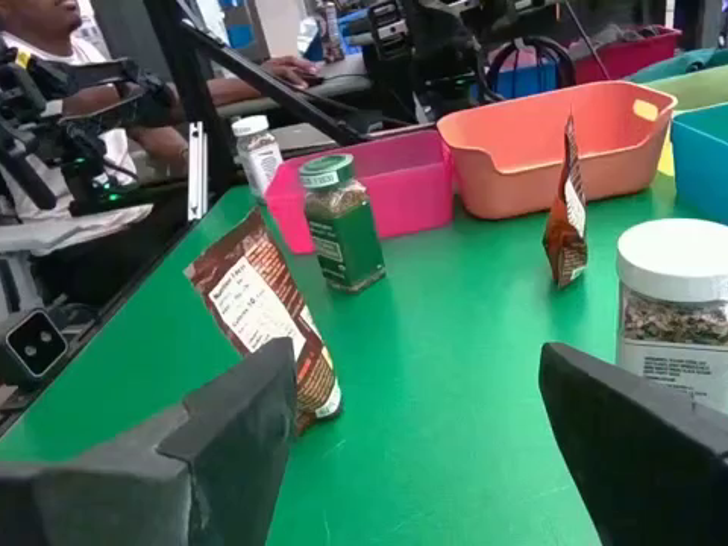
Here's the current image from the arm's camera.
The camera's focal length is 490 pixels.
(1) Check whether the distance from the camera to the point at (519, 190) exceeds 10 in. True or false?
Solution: true
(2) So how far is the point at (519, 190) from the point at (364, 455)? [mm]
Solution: Somewhere around 291 mm.
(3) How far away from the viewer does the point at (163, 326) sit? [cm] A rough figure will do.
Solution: Around 45 cm.
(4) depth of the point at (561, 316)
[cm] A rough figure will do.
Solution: That's 33 cm.
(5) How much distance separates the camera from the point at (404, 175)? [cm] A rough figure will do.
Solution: Close to 46 cm.
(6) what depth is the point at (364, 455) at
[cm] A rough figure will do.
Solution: I'd say 27 cm.
